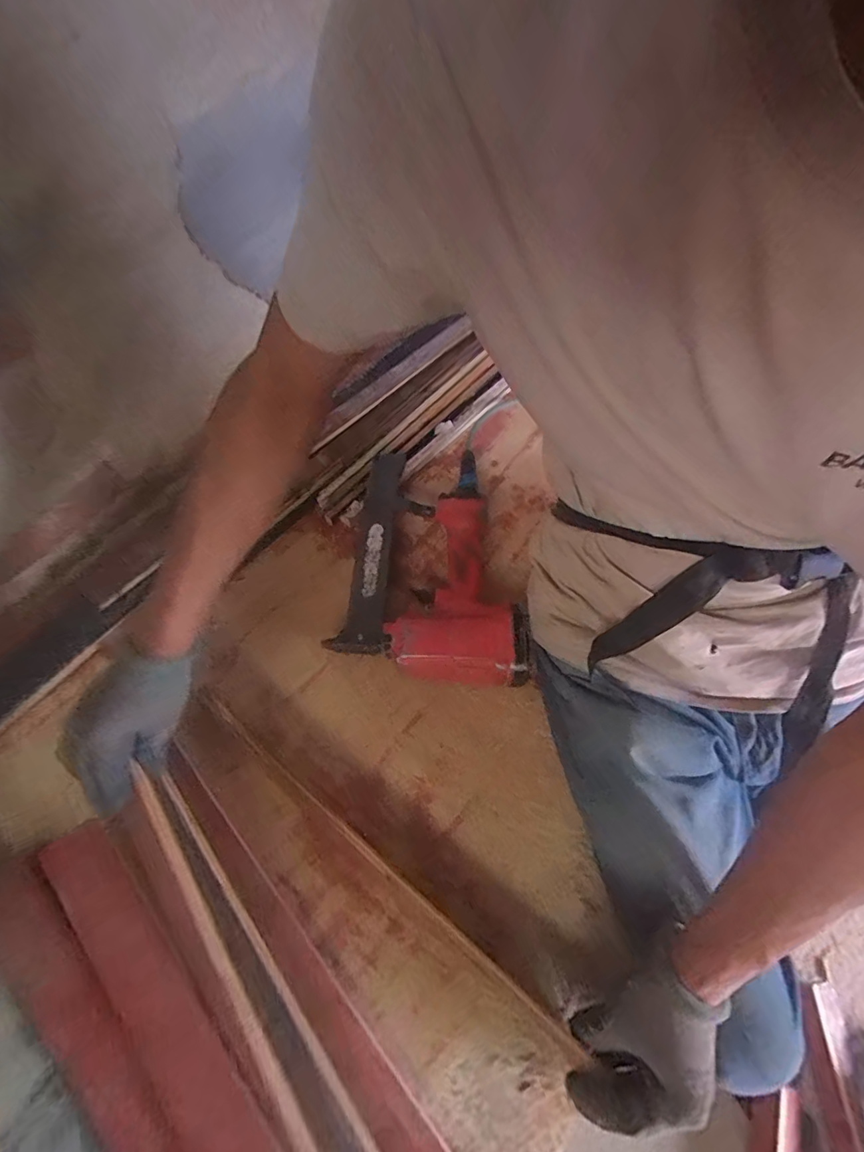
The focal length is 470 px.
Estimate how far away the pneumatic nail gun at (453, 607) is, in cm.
61.6
